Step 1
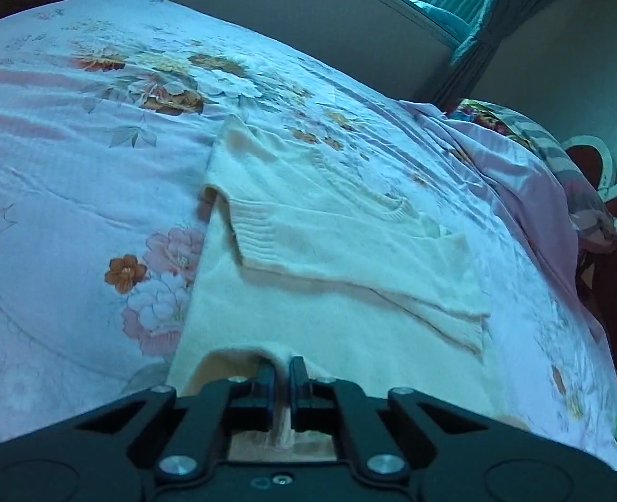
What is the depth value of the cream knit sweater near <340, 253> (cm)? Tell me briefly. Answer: Close to 34.6 centimeters.
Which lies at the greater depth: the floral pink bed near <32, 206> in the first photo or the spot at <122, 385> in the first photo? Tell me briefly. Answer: The floral pink bed near <32, 206> in the first photo is further away.
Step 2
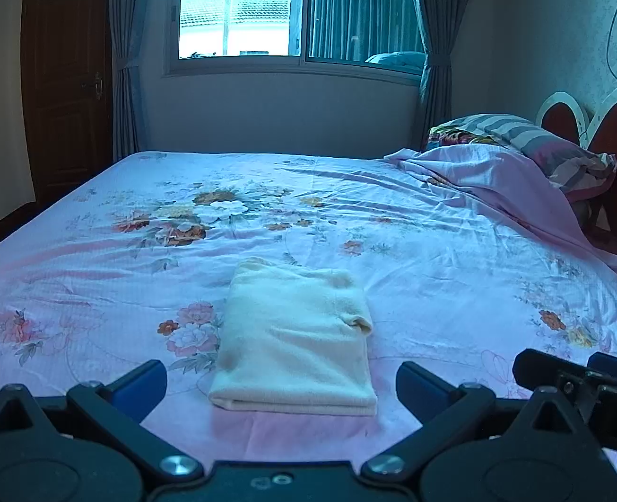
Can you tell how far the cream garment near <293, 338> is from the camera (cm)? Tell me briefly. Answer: I'd estimate 41.8 centimeters.
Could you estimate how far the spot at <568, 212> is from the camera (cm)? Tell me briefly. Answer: Roughly 88.2 centimeters.
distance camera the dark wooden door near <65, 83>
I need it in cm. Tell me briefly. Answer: It's 183.7 centimeters away.
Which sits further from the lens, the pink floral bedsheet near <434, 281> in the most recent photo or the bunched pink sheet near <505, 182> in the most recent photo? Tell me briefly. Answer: The bunched pink sheet is farther.
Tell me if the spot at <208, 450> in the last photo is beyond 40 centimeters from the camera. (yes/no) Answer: No
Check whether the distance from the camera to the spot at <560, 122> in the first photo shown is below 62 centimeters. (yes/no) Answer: No
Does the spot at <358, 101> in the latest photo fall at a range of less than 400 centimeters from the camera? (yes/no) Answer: Yes
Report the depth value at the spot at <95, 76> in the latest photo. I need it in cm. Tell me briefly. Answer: 184.3 centimeters or so.
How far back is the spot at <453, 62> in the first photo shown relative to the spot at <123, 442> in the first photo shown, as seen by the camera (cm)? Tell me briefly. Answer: Something like 163.0 centimeters.
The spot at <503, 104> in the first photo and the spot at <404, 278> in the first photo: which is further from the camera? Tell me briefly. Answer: The spot at <503, 104> in the first photo is farther.
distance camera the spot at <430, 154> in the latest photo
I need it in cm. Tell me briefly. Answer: That's 125.4 centimeters.
